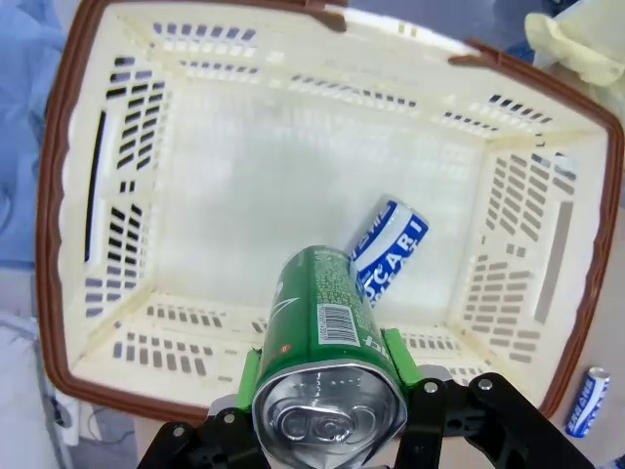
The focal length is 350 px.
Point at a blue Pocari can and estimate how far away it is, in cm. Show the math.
Location: (391, 249)
Endpoints: (363, 237), (403, 265)
Size in pixels = √((403 - 363)² + (265 - 237)²) = 49 px
Physical size ≈ 5.3 cm
Depth = focal length × physical size / size in pixels = 350 × 5.3 / 49 = 37.9 cm
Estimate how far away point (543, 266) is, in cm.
28.2
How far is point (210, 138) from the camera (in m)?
0.347
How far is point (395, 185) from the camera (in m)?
0.387
